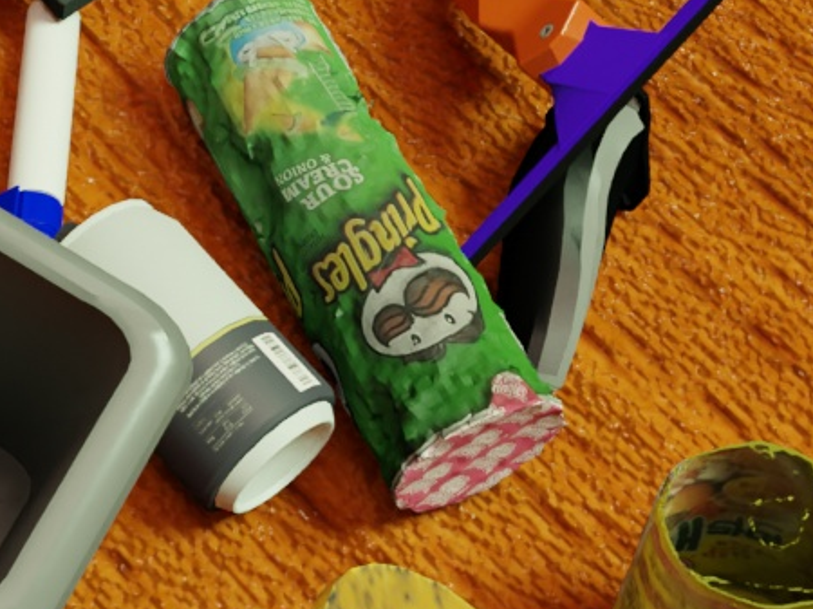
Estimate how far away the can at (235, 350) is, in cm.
62.5
